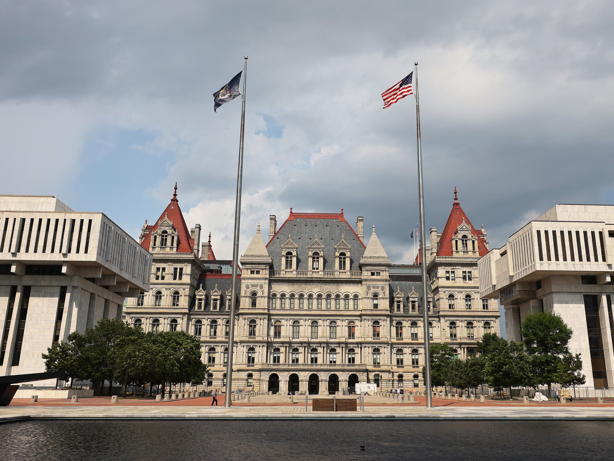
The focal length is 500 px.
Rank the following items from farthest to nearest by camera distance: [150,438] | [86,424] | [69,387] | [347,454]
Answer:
[69,387]
[86,424]
[150,438]
[347,454]

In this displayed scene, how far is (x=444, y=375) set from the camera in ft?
233

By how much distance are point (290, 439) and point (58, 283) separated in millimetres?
53315

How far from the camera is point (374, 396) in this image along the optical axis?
65877 millimetres

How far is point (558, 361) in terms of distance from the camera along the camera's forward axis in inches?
2155

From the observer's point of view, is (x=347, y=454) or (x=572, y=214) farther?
(x=572, y=214)

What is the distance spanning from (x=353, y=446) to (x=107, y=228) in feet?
183

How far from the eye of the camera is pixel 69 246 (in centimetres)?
6245

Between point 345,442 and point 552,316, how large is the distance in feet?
151

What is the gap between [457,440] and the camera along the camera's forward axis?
19.4 metres

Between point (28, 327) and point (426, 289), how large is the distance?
5136cm

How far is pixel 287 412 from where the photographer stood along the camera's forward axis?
99.9 ft

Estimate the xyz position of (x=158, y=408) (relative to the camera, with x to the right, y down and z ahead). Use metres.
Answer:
(-10.18, 12.19, 34.88)

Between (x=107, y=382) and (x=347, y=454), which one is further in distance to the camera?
(x=107, y=382)

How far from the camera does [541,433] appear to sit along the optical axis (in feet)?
72.1

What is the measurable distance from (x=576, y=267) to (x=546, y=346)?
1165 cm

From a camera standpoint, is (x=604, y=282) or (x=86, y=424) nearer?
(x=86, y=424)

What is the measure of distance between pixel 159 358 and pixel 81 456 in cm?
4095

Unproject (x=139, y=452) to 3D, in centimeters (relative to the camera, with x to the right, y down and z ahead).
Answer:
(-538, 713, 1635)

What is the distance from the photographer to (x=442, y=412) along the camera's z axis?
101ft

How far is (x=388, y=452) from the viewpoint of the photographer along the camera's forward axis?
1658cm

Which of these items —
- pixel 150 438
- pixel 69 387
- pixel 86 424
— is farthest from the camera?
pixel 69 387

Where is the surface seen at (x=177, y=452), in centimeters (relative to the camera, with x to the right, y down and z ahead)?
(-414, 712, 1629)
